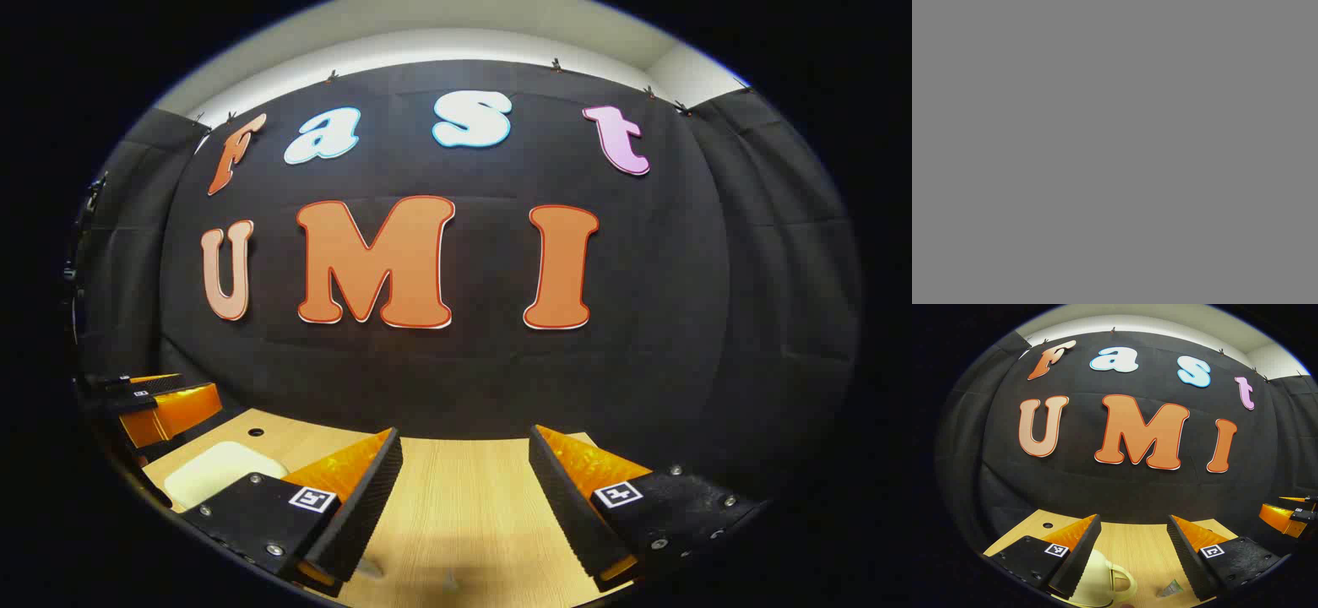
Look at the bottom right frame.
distant one of the surface at column 1135, row 493, the wooden table @ column 1136, row 553: surface at column 1135, row 493
est. distance the wooden table @ column 1136, row 553 to the surface at column 1219, row 382 (centimetres): 93.8
direct distance the surface at column 1158, row 497–the surface at column 1109, row 482 (centimetres): 22.5
lens-to-surface at column 1172, row 438 distance (centimetres): 48.5
camera range to the surface at column 1109, row 482 (centimetres): 55.2
depth reading for the surface at column 1175, row 455 (centimetres): 49.2
direct distance the surface at column 1175, row 455–the surface at column 1135, row 493 (centimetres): 24.7
camera depth of the surface at column 1029, row 402 (centimetres): 50.0
